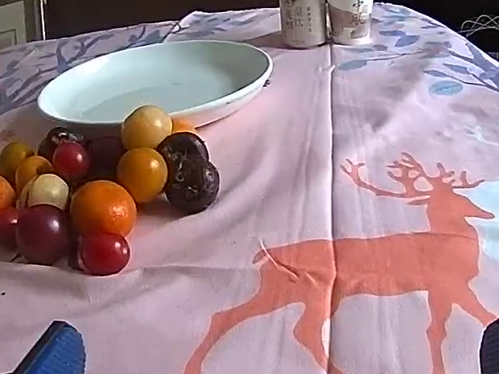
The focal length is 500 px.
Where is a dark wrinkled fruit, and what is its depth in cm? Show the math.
Position in the image: (193, 179)
Opposite edges: (188, 213), (198, 156)
Size in the image = √((198 - 188)² + (213 - 156)²) = 58 px
Physical size ≈ 4.1 cm
Distance = focal length × physical size / size in the image = 500 × 4.1 / 58 = 35.3 cm
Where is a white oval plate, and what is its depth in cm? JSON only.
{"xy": [198, 81], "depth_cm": 56.8}
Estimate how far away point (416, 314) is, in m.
0.248
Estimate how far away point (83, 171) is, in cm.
36.1
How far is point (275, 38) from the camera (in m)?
0.711
